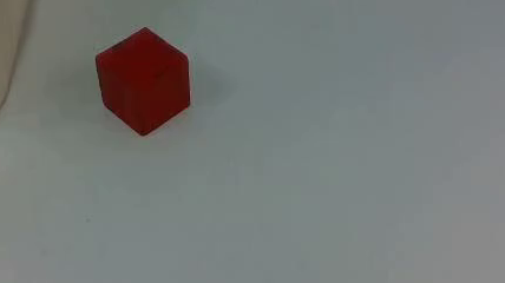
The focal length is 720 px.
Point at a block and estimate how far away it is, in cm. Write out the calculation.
Position in the image: (143, 80)
Edge pixels: (121, 41), (169, 119)
Apparent size = √((169 - 121)² + (119 - 41)²) = 92 px
Actual size ≈ 6.8 cm
Depth = focal length · actual size / apparent size = 720 · 6.8 / 92 = 53.2 cm
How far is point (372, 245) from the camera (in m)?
0.462
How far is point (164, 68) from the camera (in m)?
0.513
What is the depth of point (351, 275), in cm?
44.8
